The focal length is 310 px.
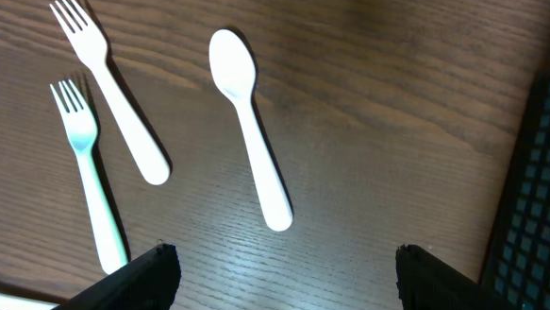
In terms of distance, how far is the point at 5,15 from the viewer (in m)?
0.253

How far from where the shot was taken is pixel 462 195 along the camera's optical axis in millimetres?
239

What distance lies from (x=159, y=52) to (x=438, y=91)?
22.3 cm

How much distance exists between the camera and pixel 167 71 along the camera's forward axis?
0.248 metres

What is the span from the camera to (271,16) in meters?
0.239

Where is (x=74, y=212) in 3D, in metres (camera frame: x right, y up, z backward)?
(-0.169, -0.048, -0.261)

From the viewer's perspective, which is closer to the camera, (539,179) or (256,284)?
(539,179)

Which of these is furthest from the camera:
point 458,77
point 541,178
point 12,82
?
point 12,82

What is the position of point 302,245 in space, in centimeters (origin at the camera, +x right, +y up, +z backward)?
(2.3, -7.4, -25.0)

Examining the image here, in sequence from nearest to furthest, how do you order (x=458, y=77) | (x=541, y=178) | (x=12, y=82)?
(x=541, y=178), (x=458, y=77), (x=12, y=82)

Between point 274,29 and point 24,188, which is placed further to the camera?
point 24,188

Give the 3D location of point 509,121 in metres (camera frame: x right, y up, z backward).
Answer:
(0.185, 0.026, -0.233)

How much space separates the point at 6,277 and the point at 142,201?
0.139 m

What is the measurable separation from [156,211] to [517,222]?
0.278 metres

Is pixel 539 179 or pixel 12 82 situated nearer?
pixel 539 179

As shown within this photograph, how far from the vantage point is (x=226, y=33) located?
23.4cm

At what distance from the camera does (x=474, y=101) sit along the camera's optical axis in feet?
0.766

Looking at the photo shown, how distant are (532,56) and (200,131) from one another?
0.876 feet

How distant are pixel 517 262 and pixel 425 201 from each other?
0.232 ft

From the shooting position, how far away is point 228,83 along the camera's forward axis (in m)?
0.237

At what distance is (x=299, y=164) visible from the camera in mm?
246

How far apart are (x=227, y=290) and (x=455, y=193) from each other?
20.2cm

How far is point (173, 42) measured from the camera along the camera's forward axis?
0.246m
